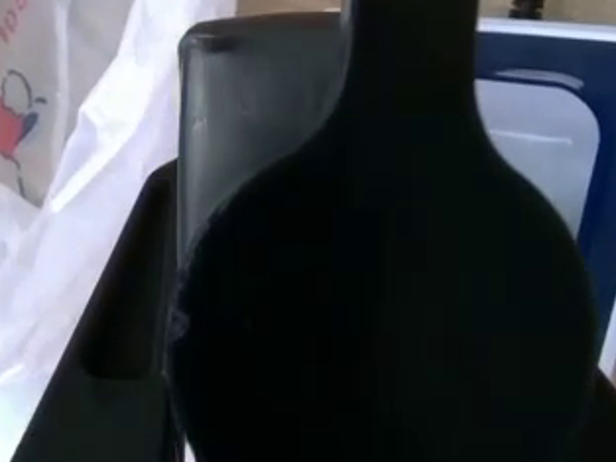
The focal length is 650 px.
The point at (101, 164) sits 23.1 centimetres from the camera.
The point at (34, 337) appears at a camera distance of 25.9 centimetres.
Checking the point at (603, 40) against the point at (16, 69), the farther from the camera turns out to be the point at (16, 69).
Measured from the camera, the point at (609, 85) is 16.7 centimetres away.
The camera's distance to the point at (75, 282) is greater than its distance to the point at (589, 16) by 6.6 centimetres.
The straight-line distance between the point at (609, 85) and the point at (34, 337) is 22.6 centimetres.
